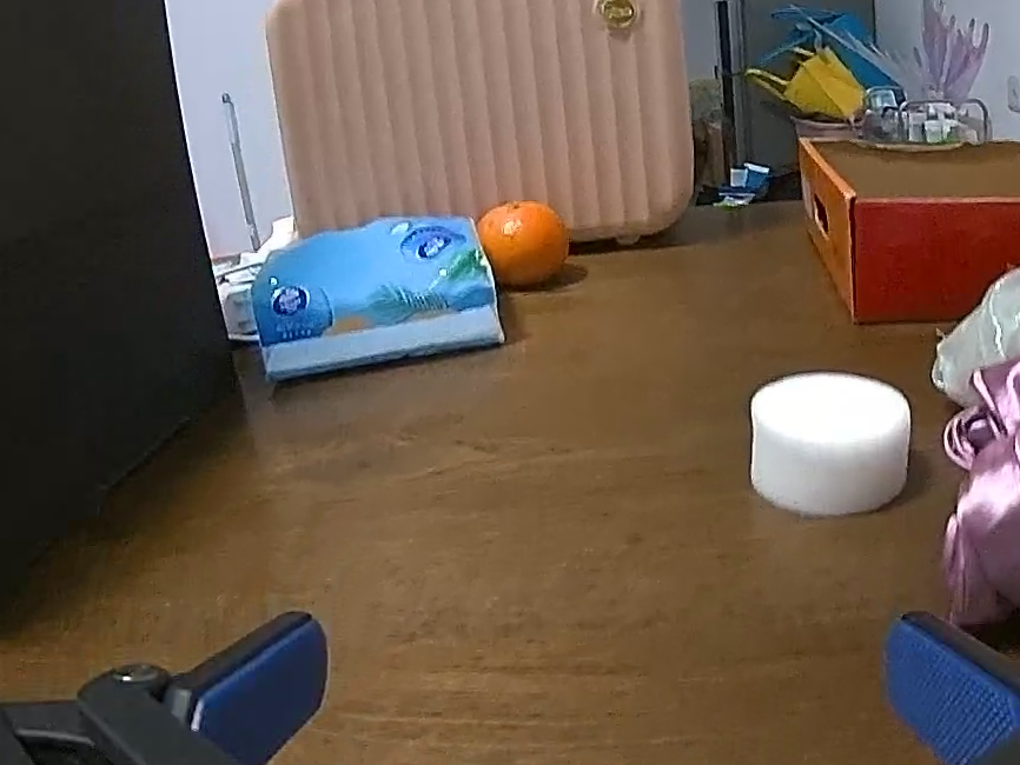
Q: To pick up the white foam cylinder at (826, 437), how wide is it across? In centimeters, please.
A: 5.7cm.
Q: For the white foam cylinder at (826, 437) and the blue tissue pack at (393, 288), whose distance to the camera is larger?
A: The blue tissue pack.
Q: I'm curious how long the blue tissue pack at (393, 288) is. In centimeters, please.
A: 13.2cm.
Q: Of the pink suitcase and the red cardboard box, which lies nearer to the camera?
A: The red cardboard box.
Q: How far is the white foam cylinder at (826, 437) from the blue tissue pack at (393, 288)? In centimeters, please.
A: 26.0cm.
